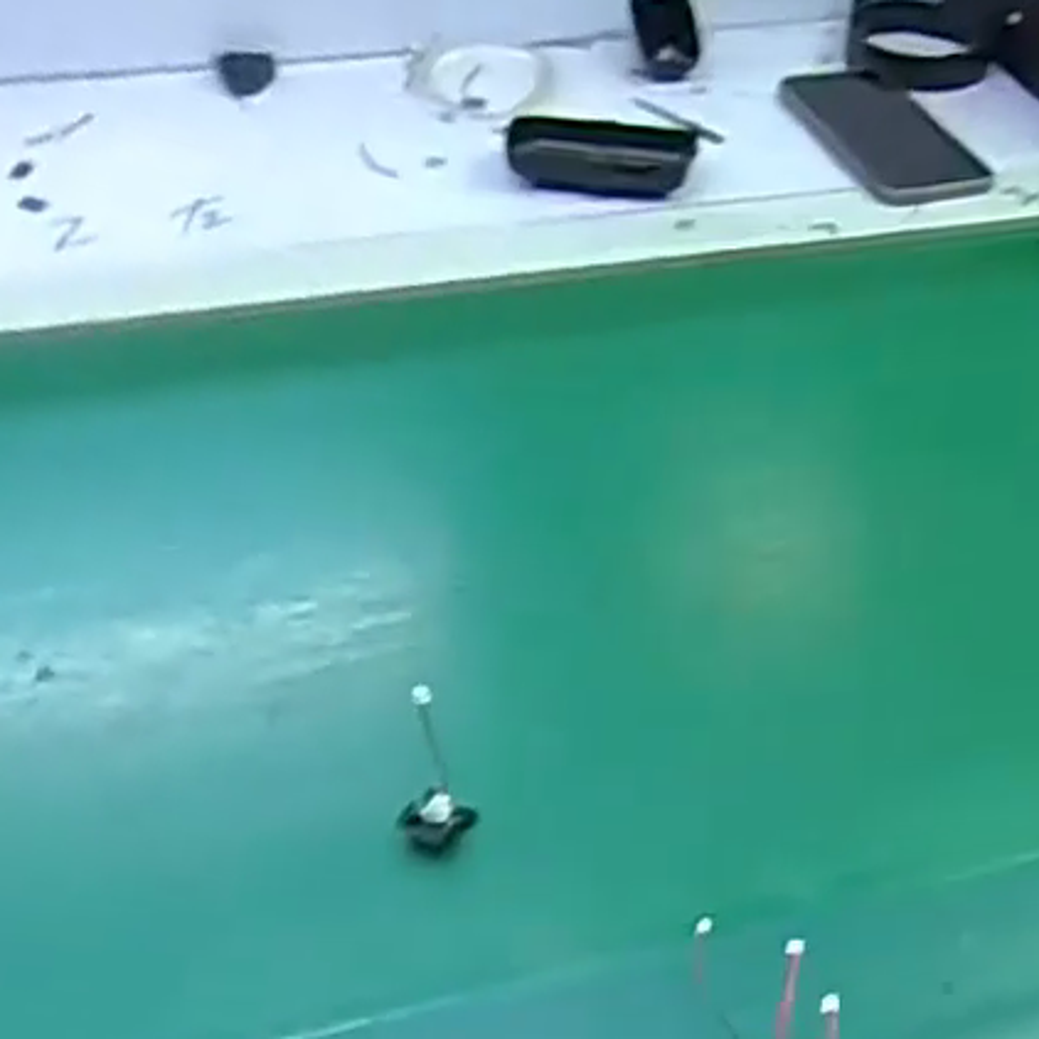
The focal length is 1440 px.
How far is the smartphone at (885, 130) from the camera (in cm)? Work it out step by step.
Edges: (780, 82), (993, 183)
Actual span across the view: about 15.0 cm
Span in the image = sqrt((993 - 780)^2 + (183 - 82)^2) = 236 px
Distance = focal length * actual span / span in the image = 1440 * 15.0 / 236 = 91.5 cm
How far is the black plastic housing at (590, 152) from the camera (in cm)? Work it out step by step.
Edges: (504, 145), (694, 161)
Actual span across the view: about 11.3 cm
Span in the image = sqrt((694 - 504)^2 + (161 - 145)^2) = 191 px
Distance = focal length * actual span / span in the image = 1440 * 11.3 / 191 = 85.2 cm
